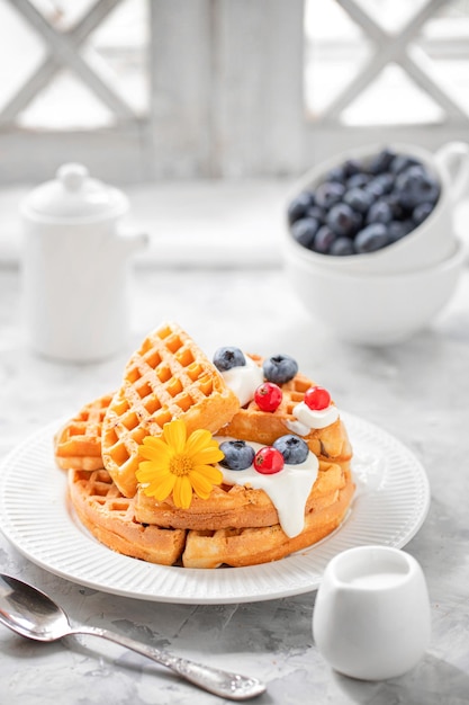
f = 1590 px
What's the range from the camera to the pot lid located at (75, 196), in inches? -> about 35.8 in
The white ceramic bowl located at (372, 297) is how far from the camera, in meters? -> about 0.916 m
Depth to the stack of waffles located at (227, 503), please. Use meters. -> about 0.704 m
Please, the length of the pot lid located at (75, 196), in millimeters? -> about 55 mm
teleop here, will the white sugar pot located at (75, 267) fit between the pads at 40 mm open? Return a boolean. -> false
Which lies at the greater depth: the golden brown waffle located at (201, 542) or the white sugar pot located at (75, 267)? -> the white sugar pot
